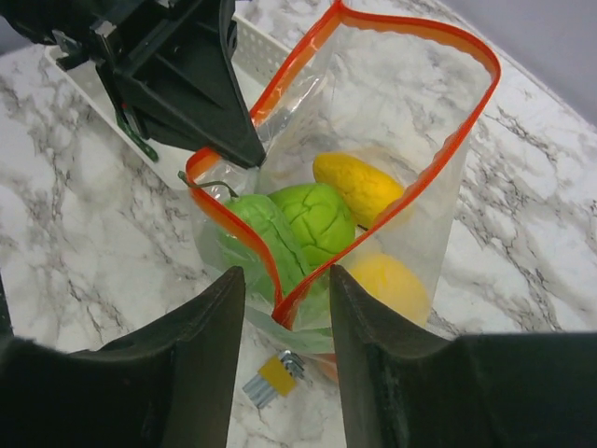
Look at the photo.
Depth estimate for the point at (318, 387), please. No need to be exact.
14 in.

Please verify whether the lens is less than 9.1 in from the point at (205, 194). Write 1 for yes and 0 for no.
1

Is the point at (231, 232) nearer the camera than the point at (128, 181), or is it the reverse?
The point at (231, 232).

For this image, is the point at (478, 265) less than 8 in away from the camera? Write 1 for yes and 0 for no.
0

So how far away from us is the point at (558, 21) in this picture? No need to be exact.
18 in.

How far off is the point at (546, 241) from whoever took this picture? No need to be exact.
16 in.

